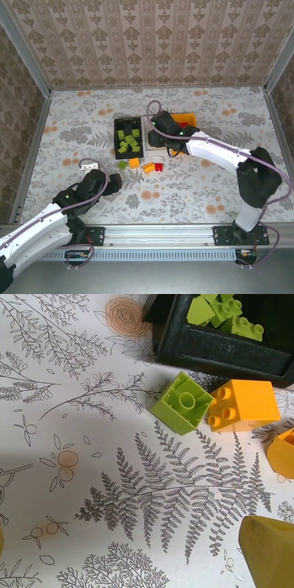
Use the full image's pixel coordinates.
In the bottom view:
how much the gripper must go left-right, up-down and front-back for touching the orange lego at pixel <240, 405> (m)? 0.087 right, 0.021 up, 0.094 forward
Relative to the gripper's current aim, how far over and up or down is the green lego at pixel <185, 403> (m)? 0.049 right, 0.020 up
